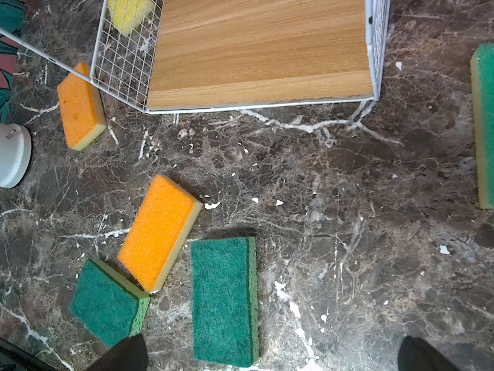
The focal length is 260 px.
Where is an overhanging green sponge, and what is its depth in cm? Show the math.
Pixel: (110, 303)
Edges: (89, 329), (125, 278)
Apparent size = √((125 − 89)² + (329 − 278)²) = 62 px
Real size ≈ 8.0 cm
Depth = focal length × real size / apparent size = 260 × 8.0 / 62 = 33.5 cm
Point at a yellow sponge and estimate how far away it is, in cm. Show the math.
Pixel: (168, 214)
Edges: (136, 278), (180, 187)
Apparent size = √((180 − 136)² + (278 − 187)²) = 101 px
Real size ≈ 11.9 cm
Depth = focal length × real size / apparent size = 260 × 11.9 / 101 = 30.6 cm
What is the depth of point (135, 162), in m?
0.375
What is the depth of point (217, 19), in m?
0.326
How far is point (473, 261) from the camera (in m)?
0.206
